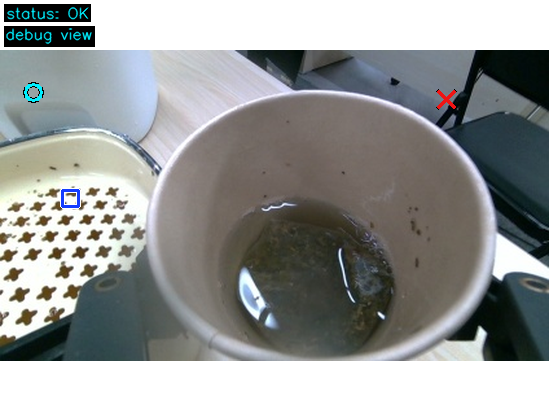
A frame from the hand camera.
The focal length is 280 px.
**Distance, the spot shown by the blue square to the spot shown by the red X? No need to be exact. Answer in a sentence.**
The segment joining the spot shown by the blue square and the spot shown by the red X has a length of 156 cm.

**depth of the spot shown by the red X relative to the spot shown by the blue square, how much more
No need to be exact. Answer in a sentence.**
The spot shown by the red X is farther from the camera than the spot shown by the blue square by 115 cm.

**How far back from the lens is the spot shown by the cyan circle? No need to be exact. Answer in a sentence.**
The distance between the lens and the spot shown by the cyan circle is 26 cm.

